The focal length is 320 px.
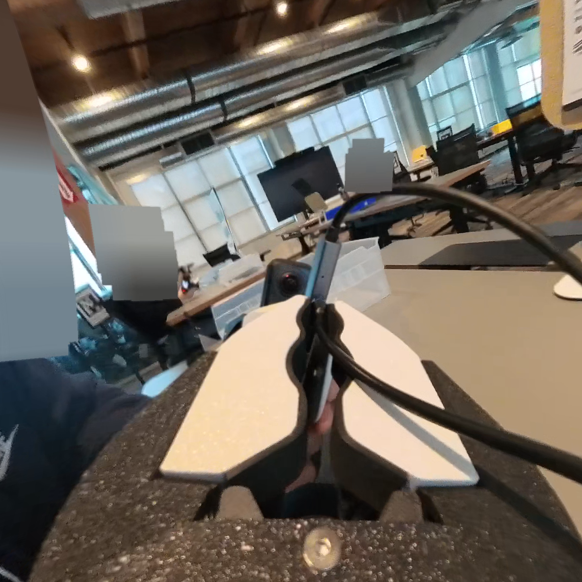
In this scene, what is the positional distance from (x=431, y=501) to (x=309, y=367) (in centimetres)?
8.2

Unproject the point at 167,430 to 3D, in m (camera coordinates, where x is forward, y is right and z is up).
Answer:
(0.071, -0.027, -0.032)

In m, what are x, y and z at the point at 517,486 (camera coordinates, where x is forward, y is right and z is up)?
(0.056, 0.044, -0.039)

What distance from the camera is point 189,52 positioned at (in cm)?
457.4

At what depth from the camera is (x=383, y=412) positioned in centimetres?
7.4

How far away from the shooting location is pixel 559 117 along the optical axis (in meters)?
0.376

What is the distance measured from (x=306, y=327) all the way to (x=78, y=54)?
15.909 feet

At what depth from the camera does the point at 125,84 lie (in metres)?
4.675

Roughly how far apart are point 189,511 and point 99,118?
5.220 meters

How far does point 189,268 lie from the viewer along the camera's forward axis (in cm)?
278.7

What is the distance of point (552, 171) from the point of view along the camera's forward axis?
143.33 inches

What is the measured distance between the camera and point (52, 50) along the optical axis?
361.8 cm

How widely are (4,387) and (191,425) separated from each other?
12.72 inches

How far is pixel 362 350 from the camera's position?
95 mm

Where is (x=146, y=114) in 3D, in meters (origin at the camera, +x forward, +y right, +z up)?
(4.601, -1.794, 2.184)

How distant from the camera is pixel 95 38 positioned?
12.289 feet
